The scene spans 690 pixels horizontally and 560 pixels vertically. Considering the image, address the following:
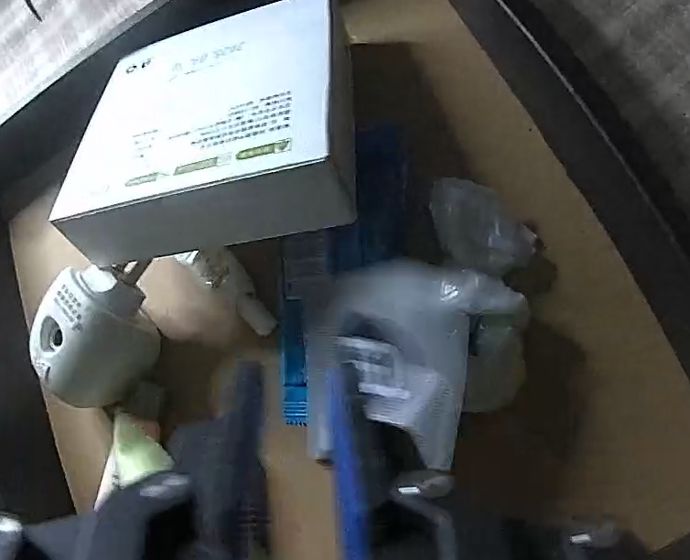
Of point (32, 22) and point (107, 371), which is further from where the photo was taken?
point (32, 22)

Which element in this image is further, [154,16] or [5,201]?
[5,201]

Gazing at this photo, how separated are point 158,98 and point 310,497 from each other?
7.20 inches

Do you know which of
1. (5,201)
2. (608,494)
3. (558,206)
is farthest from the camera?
(5,201)

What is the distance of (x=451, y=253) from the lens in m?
0.212

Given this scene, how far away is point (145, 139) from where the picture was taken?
0.213 meters

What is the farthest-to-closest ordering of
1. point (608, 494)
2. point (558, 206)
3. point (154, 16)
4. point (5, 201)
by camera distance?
point (5, 201) → point (154, 16) → point (558, 206) → point (608, 494)

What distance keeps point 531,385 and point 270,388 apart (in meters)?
0.107

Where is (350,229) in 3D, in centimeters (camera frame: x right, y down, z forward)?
(0.2, -2.0, 22.3)

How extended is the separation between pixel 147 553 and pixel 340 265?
15.8cm

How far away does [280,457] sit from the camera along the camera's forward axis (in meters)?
0.228

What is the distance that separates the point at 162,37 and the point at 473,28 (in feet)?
0.526

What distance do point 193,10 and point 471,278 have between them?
7.71 inches

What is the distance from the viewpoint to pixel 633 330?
0.196 meters

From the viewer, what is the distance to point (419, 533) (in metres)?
0.080

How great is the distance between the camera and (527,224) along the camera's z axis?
220 millimetres

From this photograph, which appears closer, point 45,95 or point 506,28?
point 506,28

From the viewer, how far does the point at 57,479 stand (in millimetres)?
255

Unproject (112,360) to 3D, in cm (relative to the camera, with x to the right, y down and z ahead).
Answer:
(-9.8, 3.6, 22.3)

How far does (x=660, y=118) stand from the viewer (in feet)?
0.693

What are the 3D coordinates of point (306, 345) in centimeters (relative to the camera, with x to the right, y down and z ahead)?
(-1.5, 2.6, 22.0)

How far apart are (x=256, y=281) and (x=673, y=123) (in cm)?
19.9

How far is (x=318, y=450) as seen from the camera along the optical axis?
21.8cm
